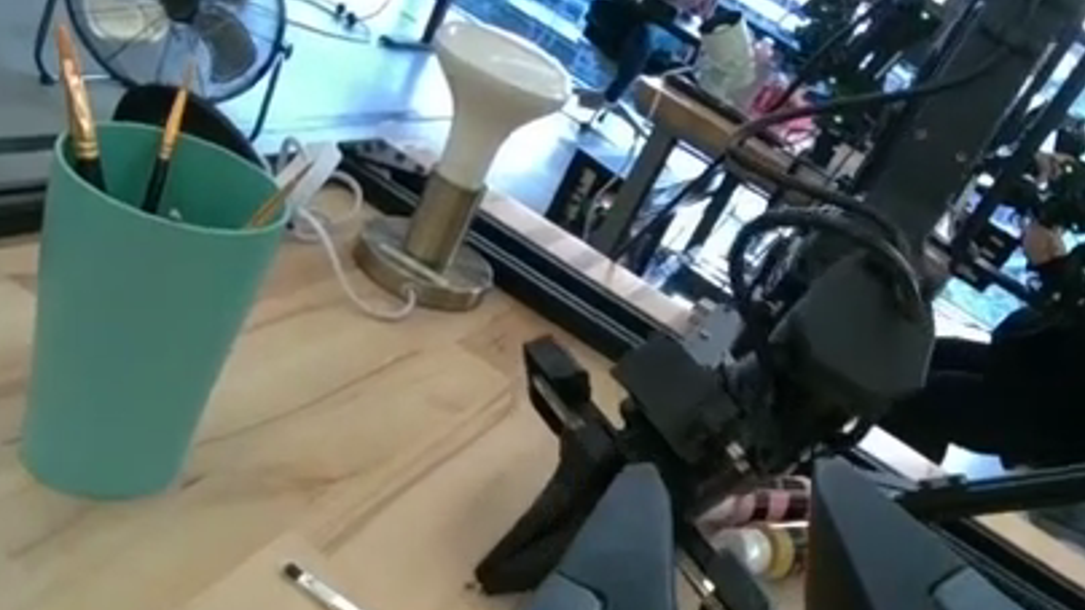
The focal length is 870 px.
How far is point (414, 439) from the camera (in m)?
0.467
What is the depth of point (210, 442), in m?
0.394
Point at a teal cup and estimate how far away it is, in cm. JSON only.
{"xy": [146, 275], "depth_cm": 28.8}
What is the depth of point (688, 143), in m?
1.828
